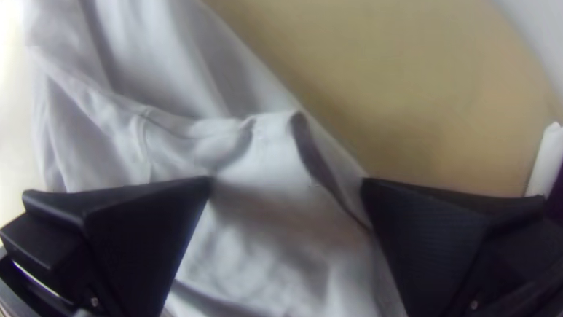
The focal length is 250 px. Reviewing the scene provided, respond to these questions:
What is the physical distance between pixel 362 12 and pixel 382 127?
8.9 centimetres

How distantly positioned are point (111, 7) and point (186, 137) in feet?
0.368

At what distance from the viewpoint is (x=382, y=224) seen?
91mm

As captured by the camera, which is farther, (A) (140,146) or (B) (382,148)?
(B) (382,148)

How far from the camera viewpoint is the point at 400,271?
2.98 inches

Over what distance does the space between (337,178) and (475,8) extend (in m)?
0.239

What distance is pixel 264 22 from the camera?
152mm

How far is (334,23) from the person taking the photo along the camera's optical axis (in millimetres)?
154

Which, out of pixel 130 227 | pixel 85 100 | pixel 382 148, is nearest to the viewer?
pixel 130 227

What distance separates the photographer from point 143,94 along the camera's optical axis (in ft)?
0.371

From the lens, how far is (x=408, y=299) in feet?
0.230

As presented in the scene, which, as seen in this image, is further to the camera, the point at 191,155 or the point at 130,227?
the point at 191,155

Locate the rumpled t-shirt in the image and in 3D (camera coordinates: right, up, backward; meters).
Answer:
(266, 244), at (-0.007, -0.039, -0.110)

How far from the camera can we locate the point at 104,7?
0.116 m

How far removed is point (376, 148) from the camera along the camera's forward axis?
0.148 metres

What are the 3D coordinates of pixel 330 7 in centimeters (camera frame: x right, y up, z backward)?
(3.6, 10.8, -15.5)

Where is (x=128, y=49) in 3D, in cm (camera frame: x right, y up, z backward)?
(-8.8, 5.8, -11.2)

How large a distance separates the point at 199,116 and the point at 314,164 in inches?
2.26
